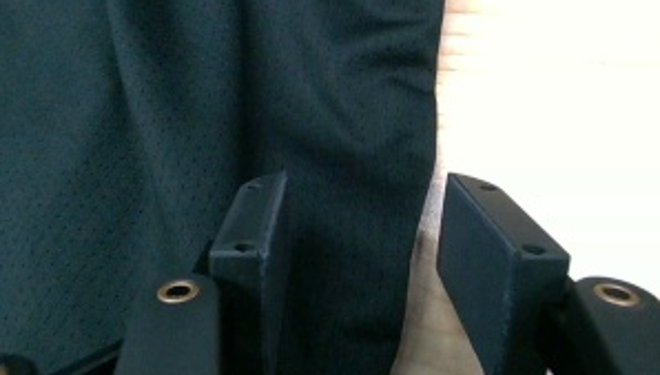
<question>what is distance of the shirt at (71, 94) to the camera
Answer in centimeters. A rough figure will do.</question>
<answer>Around 14 cm</answer>
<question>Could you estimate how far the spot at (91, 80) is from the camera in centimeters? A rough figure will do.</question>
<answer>Around 15 cm</answer>
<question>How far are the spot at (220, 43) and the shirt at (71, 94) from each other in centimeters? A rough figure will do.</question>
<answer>Around 5 cm</answer>
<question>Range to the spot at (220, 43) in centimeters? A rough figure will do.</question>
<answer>Around 14 cm</answer>
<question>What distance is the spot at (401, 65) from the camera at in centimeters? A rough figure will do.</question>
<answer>Around 14 cm</answer>
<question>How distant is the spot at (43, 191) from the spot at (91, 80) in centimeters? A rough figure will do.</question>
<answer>Around 4 cm</answer>
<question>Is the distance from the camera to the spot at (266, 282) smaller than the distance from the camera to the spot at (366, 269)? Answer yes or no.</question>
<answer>Yes</answer>
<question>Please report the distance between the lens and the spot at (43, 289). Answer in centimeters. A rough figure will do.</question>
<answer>Around 12 cm</answer>
